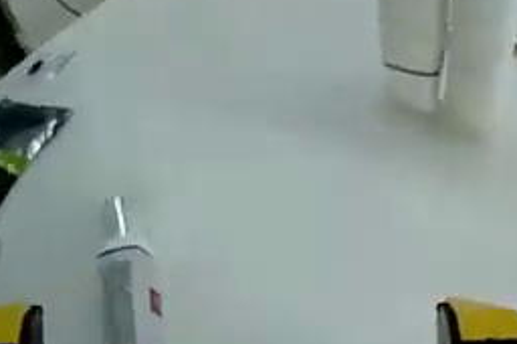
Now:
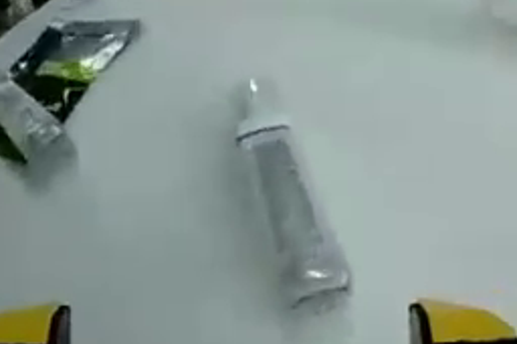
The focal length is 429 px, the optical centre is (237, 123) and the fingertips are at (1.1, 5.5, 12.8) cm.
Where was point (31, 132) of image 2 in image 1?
out of view
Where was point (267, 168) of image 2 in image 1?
[111, 287]
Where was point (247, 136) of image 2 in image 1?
[103, 255]
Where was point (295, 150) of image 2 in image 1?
[139, 271]
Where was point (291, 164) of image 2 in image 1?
[128, 286]
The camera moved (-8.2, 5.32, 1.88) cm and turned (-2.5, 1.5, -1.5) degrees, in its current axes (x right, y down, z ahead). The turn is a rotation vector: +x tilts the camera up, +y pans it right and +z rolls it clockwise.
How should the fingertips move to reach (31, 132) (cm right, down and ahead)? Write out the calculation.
Match in image 1: out of view, so can't triangulate
Estimated depth ≈ 22.3 cm
Right of the camera ≈ -11.7 cm
Down from the camera ≈ 0.5 cm
From the fingertips = (right, down, depth) − fingertips = (-11.7, 0.5, 22.3) − (1.1, 5.5, 12.8) = (-12.8, -5.0, 9.5) cm
Would the fingertips close on that exact spot? no
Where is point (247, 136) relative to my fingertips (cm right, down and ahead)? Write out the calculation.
Match in image 1: (103, 255)
Lens distortion: large, but it mostly cancels out here
With the camera's turn undone = (103, 255) rotated by (2.5, -1.5, 1.5) degrees = (89, 232)
Disparity in x = 89 − 247 = -158 px
Pixels from centre = 89 − 237 = -148 px
Depth = (focal length × move right − pixels from centre × move ahead) / disparity = (429 × (-8.2) − (-148) × 1.88) / (-158) = (-3517.8 − (-278.24)) / (-158) = -3239.56 / (-158) = 20.5 cm
Right of the camera = (x − centre x) × depth / focal length = (247 − 237) × 20.5 / 429 = 0.5 cm
Down from the camera = (y − centre y) × depth / focal length = (136 − 123) × 20.5 / 429 = 0.6 cm
From the fingertips = (right, down, depth) − fingertips = (0.5, 0.6, 20.5) − (1.1, 5.5, 12.8) = (-0.6, -4.9, 7.7) cm
Would the fingertips close on that exact spot? no
